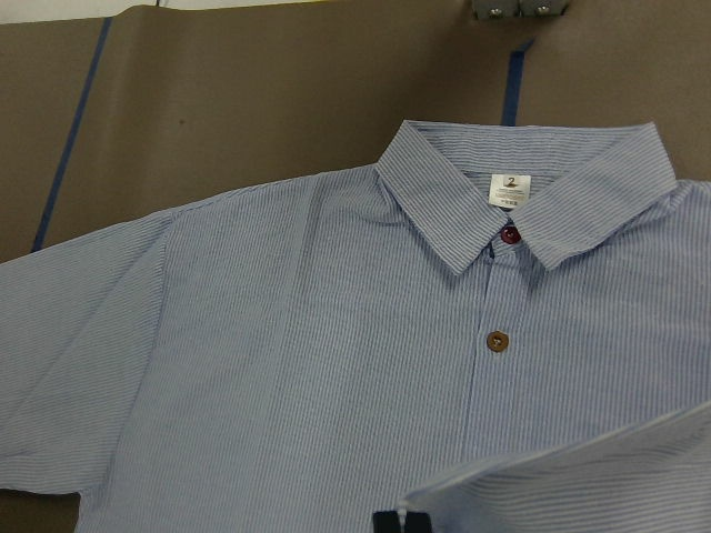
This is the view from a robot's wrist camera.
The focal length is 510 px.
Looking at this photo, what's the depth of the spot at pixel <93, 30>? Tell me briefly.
Roughly 51.7 cm from the viewpoint.
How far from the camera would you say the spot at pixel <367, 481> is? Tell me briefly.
I'd say 32.6 cm.
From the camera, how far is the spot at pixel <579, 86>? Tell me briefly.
35.8 cm, roughly.
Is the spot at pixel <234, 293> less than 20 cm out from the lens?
no
